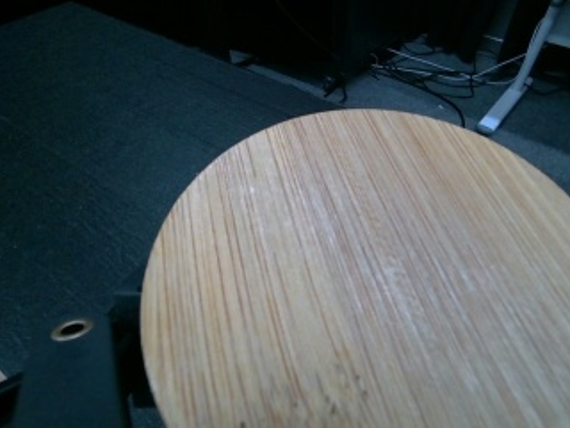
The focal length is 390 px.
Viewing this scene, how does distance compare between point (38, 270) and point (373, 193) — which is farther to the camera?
point (38, 270)

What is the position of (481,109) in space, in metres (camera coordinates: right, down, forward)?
(0.980, -0.519, 1.857)

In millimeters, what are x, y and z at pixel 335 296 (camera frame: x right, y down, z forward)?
(9, 14, 64)

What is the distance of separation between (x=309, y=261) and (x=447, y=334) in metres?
0.026

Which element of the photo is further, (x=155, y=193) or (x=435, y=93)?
(x=435, y=93)

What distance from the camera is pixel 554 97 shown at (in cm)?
190.7

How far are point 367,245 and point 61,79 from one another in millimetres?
708

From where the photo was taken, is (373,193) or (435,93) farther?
(435,93)

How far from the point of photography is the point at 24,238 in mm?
431

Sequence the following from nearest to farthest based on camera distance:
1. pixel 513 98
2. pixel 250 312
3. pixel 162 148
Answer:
pixel 250 312 < pixel 162 148 < pixel 513 98

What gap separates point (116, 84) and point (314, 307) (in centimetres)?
66.0

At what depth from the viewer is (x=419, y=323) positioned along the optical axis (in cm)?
6.0

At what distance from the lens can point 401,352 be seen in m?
0.058

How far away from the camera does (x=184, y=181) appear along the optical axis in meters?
0.486

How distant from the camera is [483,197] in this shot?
0.075m

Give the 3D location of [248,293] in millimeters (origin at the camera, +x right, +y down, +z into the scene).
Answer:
(-6, 13, 66)

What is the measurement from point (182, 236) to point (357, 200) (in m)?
0.034

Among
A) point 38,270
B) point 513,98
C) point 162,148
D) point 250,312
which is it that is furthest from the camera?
point 513,98

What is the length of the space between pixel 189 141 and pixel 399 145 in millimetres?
481

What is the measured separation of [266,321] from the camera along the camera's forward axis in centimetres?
6.3

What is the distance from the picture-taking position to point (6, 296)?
388mm

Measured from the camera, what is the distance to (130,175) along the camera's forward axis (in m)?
0.493

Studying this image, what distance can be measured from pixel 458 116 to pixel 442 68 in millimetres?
457
